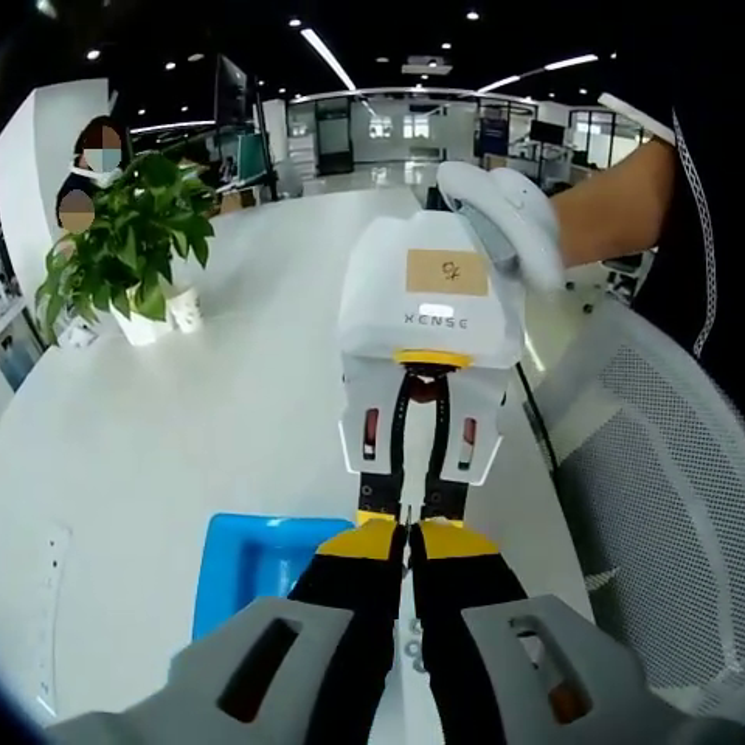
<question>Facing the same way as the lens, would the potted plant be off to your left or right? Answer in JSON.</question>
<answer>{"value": "left"}</answer>
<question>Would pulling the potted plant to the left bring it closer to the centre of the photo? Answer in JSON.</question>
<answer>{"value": "no"}</answer>
